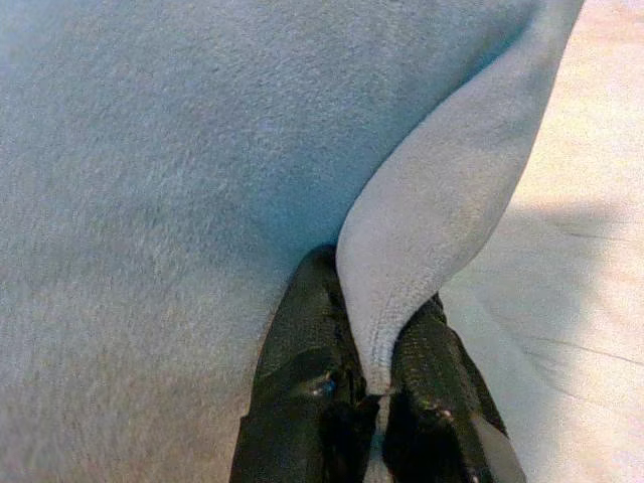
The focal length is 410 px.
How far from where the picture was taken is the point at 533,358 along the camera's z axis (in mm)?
269

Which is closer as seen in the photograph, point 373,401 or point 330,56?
point 373,401

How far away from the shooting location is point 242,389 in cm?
7.9

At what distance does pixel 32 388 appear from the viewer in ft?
0.222

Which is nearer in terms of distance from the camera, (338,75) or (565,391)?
(338,75)

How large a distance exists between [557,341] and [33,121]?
301mm

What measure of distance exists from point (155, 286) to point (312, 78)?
52 mm

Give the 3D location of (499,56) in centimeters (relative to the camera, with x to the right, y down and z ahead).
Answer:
(4.4, -4.5, 10.2)

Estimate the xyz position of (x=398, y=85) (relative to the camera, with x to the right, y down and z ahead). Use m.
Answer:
(0.018, -0.035, 0.094)

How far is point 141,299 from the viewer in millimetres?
76

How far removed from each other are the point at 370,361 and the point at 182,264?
4.0 cm

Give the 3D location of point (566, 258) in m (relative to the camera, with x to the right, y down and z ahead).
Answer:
(0.191, 0.015, 0.320)

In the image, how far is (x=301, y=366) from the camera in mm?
63

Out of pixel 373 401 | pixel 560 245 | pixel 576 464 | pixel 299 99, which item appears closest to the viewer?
pixel 373 401

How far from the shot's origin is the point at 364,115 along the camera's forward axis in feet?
0.302

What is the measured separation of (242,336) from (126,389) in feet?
0.072

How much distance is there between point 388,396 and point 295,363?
0.051 feet

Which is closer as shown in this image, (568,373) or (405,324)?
(405,324)

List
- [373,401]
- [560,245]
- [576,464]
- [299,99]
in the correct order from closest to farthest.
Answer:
[373,401], [299,99], [576,464], [560,245]

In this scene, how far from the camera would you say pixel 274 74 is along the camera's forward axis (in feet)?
0.277

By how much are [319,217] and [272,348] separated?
0.035m

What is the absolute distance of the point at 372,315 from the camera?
0.068 metres

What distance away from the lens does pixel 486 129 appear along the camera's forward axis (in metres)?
0.091
